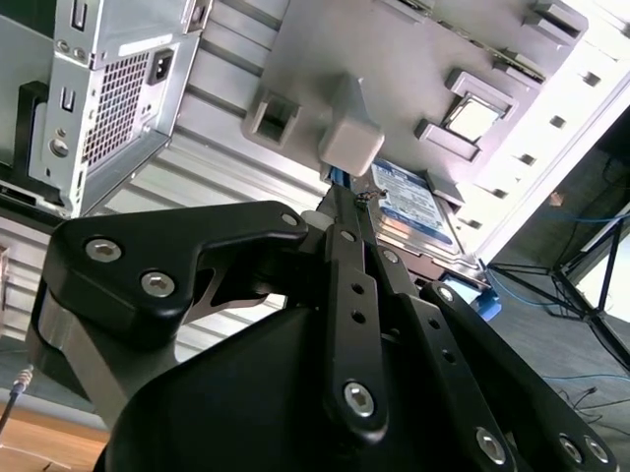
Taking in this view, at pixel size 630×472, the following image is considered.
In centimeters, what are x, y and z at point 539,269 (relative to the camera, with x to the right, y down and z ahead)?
(79.1, 12.6, 135.3)

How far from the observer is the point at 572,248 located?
129.8 centimetres

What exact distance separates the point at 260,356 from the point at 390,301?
4.6cm

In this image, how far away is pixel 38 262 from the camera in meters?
0.443

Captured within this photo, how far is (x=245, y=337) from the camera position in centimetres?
7.5

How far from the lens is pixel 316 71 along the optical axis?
32.3cm

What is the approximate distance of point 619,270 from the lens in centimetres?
122.5

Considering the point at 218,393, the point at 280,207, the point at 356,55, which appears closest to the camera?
the point at 218,393

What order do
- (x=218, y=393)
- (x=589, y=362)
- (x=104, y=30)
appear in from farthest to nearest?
(x=589, y=362) → (x=104, y=30) → (x=218, y=393)

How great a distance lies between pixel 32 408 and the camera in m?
0.825

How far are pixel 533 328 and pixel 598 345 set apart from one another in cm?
30.0

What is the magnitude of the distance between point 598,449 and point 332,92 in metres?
0.304

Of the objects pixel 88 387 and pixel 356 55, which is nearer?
pixel 88 387

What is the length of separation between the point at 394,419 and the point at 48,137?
7.92 inches

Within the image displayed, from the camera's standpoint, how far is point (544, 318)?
1.521m

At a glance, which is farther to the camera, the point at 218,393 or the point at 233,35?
the point at 233,35

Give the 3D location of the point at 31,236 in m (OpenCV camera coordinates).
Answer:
(-0.311, 0.003, 0.426)

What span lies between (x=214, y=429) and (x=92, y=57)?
173mm

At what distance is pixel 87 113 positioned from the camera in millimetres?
182

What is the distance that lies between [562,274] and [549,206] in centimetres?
22.4

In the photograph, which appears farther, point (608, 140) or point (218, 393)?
point (608, 140)

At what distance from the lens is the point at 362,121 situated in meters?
0.208

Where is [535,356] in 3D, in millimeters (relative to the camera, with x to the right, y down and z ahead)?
(939, 519, 1632)
